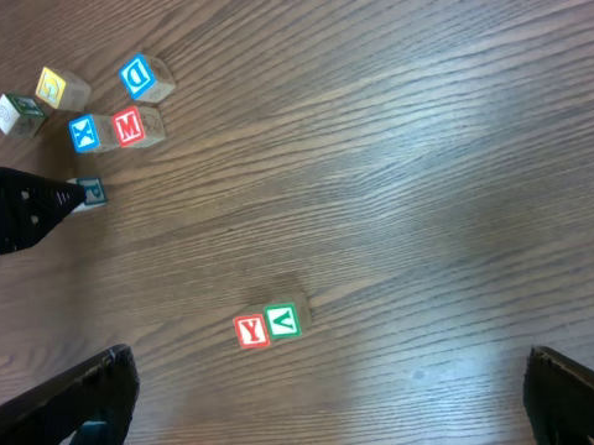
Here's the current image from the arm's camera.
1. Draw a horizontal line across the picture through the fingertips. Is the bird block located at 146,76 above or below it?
In the picture, the bird block located at 146,76 is above the fingertips.
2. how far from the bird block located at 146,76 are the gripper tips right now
Around 33.8 cm, I'd say.
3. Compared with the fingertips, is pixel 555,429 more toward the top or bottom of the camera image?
Pixel 555,429 is closer to the bottom edge than the fingertips.
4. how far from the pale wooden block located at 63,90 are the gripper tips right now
Around 40.9 cm, I'd say.
